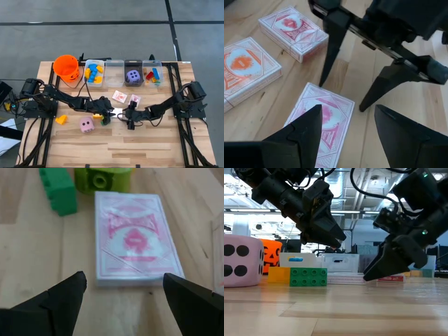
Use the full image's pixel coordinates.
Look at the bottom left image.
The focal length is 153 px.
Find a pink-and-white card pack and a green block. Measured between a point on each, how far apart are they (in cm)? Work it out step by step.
Pink-and-white card pack: pixel (133, 238), depth ≈ 12.5 cm
Green block: pixel (58, 189), depth ≈ 12.7 cm
Gap across the image ≈ 7.5 cm
Depth gap = 12.7 - 12.5 = 0.2 cm
Straight-line distance = √(gap across the image² + depth gap²) = √(7.5² + 0.2²) = 7.5 cm
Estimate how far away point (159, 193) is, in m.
0.190
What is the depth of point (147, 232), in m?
0.130
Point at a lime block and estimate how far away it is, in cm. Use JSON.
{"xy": [102, 177], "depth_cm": 15.5}
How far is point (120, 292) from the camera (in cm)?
12.0
